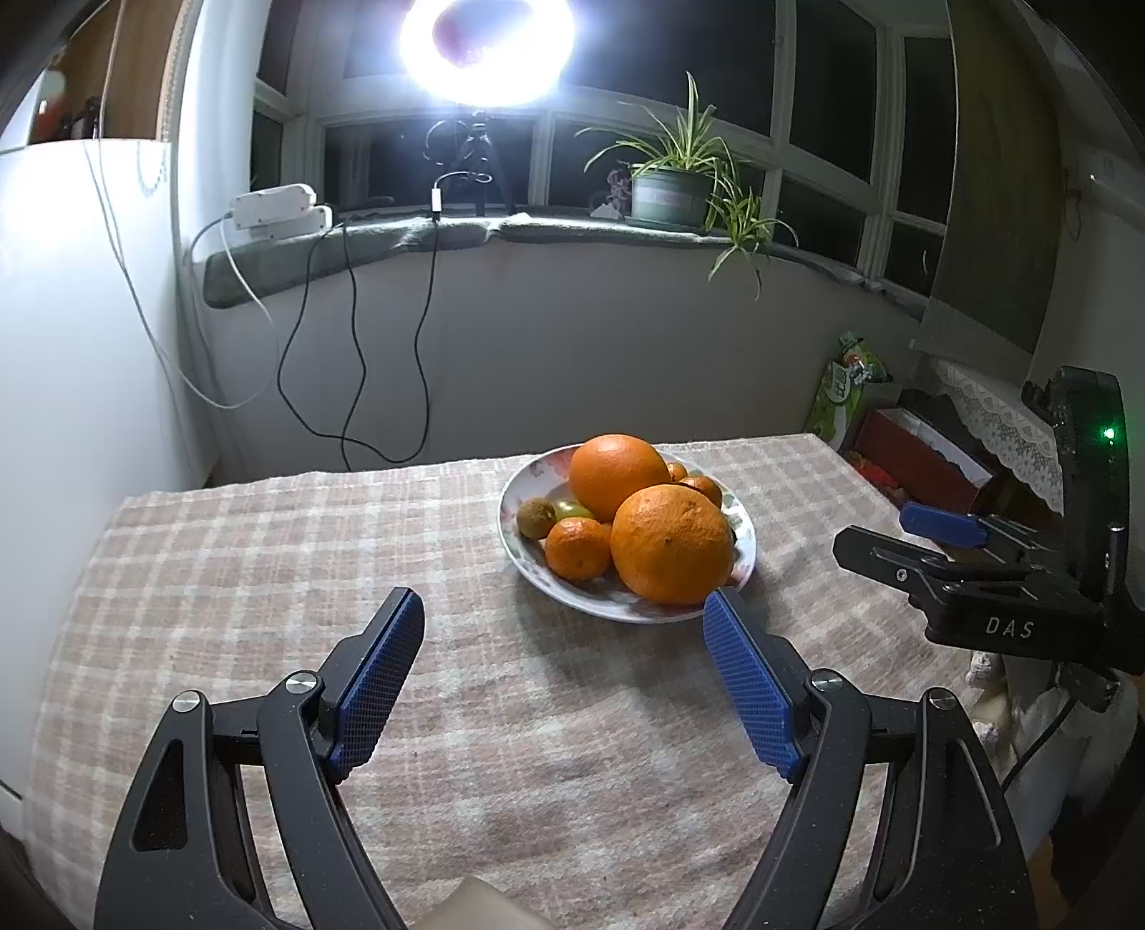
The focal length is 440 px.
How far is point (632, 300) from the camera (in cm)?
63.8
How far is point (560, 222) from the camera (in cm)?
56.1
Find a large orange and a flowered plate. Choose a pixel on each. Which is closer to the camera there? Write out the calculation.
Large orange: at (610, 469), depth ≈ 28.8 cm
Flowered plate: at (606, 599), depth ≈ 25.2 cm
Compare the depths: 25.2 < 28.8
Closer: flowered plate
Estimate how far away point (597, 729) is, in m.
0.199
